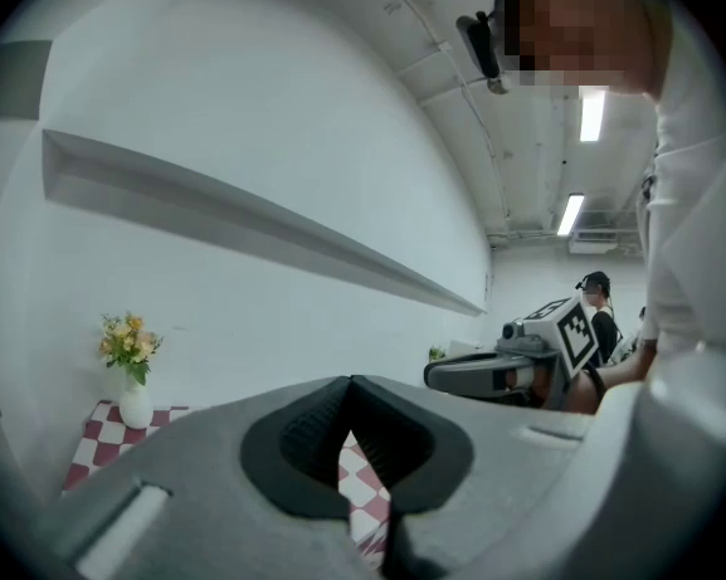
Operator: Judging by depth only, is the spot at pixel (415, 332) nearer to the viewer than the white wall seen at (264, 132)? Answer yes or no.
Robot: no
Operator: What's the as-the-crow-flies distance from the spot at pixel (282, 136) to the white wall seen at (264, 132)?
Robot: about 65 millimetres
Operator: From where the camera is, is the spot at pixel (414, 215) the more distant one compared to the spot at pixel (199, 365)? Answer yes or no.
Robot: yes
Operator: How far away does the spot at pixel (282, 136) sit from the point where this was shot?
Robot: about 507 millimetres
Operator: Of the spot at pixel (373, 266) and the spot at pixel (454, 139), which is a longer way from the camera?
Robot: the spot at pixel (454, 139)
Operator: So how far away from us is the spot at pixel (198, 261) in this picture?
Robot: about 485 millimetres
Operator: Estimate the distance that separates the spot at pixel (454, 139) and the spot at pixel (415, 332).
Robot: about 2163 millimetres
